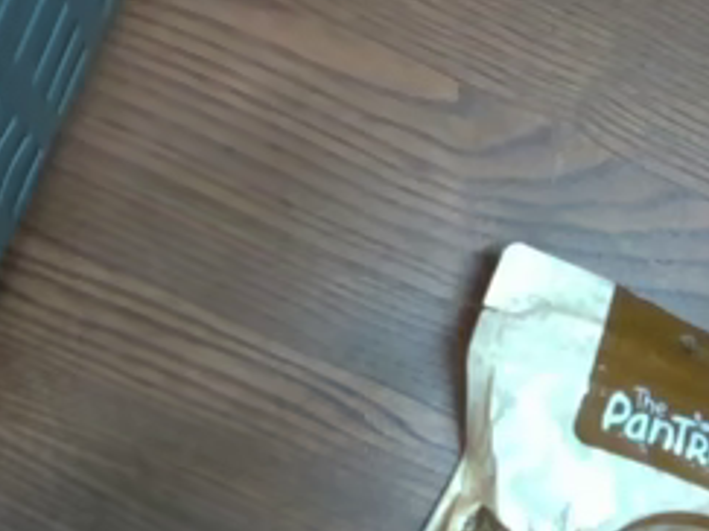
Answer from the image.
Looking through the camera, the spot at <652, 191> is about 0.38 metres away.
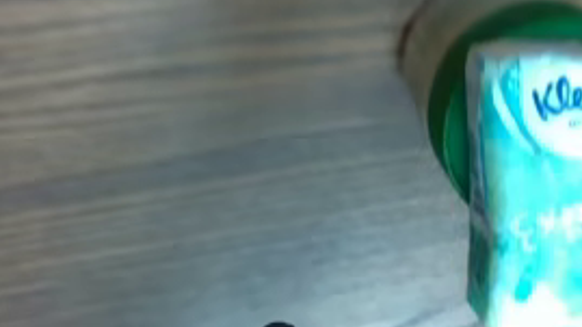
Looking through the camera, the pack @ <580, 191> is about 0.16 metres away.
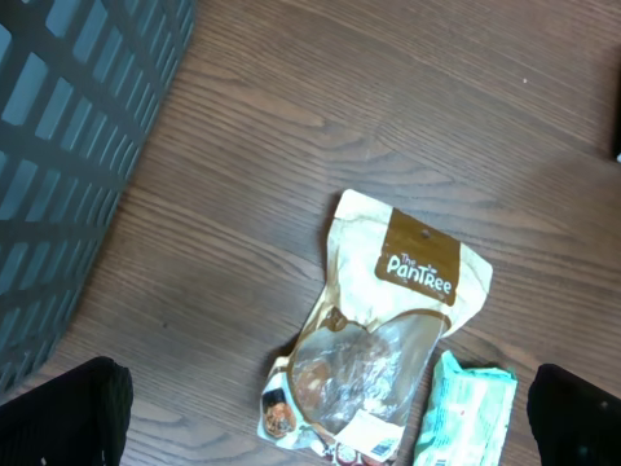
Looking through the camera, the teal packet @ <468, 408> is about 0.35 metres away.
